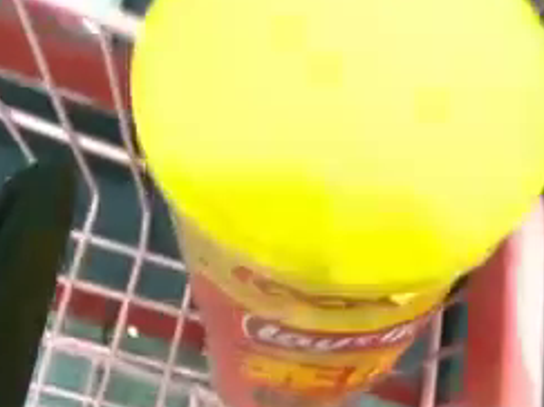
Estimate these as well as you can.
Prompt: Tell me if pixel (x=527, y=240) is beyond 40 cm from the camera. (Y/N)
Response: N

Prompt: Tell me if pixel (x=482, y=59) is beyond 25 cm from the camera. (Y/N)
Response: N

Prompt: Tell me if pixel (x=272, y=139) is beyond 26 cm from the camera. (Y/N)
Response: N

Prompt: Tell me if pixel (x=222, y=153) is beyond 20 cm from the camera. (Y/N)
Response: N

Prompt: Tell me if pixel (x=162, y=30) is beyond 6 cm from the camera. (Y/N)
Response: Y

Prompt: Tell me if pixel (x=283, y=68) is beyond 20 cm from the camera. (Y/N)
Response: N

